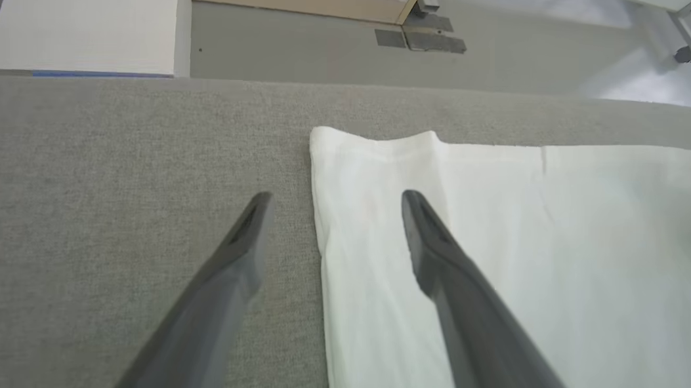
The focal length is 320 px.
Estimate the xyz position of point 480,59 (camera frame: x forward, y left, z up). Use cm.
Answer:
(77.3, -31.9, 32.0)

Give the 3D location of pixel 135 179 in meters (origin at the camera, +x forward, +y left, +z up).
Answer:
(0.147, 0.100, 0.007)

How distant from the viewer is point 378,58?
0.666 meters

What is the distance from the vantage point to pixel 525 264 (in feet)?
0.660

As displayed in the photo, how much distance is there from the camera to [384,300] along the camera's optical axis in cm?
16.5

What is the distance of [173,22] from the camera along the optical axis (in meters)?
0.405

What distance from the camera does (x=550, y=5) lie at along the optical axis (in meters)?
0.977

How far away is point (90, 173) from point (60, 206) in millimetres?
19

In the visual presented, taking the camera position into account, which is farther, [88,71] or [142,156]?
[88,71]

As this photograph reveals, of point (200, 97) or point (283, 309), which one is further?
point (200, 97)

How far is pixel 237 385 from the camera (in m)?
0.133

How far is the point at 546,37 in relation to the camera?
90.4 cm

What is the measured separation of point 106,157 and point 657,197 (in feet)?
1.292

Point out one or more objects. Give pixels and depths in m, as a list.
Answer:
- grey fabric-covered table (71, 216): 0.133 m

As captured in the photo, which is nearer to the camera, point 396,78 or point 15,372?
point 15,372

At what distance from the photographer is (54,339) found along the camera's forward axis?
0.386 feet

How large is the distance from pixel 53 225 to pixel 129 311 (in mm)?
51

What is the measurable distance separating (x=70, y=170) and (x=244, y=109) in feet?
0.293
